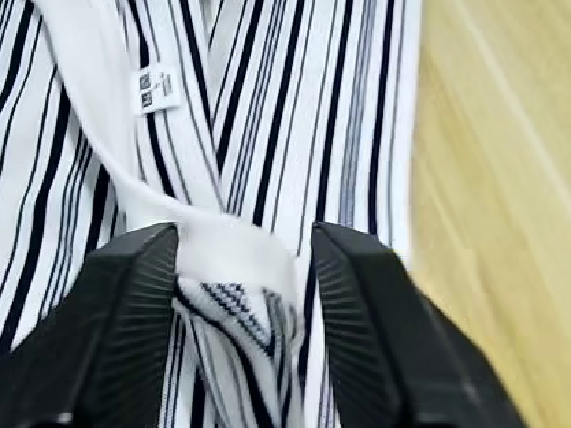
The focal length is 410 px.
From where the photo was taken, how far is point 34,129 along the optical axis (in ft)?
0.457

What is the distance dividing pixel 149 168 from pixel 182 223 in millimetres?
33

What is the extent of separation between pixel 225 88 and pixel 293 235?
6.4cm

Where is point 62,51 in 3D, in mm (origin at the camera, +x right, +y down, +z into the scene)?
(-80, -58, 142)

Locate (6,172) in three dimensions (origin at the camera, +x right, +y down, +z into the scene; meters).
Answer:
(-0.094, -0.014, 0.134)

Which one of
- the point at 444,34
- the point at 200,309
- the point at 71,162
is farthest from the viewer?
the point at 444,34

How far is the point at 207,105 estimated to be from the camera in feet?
0.481

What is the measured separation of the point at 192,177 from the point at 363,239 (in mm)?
72

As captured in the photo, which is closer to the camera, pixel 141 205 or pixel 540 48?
pixel 141 205

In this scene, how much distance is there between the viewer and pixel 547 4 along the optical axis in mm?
202

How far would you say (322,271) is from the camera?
8.7cm

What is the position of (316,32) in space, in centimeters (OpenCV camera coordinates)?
(1.3, -7.6, 17.4)

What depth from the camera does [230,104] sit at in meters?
0.156

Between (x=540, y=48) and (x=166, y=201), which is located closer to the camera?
(x=166, y=201)

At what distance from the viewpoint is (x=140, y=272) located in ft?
0.235

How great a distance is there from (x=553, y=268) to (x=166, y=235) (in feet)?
0.458

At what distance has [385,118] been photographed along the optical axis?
165 mm

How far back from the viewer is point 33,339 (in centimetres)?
5.7

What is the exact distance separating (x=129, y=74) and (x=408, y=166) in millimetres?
108

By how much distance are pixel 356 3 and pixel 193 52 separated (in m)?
0.079

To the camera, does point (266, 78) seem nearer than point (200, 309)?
No

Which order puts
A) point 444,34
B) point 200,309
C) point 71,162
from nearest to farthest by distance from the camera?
point 200,309, point 71,162, point 444,34

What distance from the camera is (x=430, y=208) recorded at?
155 millimetres
